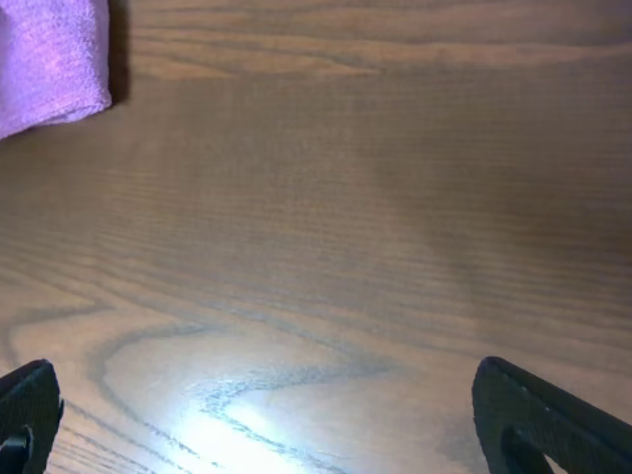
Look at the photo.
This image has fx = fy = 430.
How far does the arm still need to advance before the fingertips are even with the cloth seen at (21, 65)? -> 0.283 meters.
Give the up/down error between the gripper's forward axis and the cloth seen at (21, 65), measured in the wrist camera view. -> Up: 0.055 meters.
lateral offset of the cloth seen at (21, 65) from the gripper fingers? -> Left: 0.188 meters.
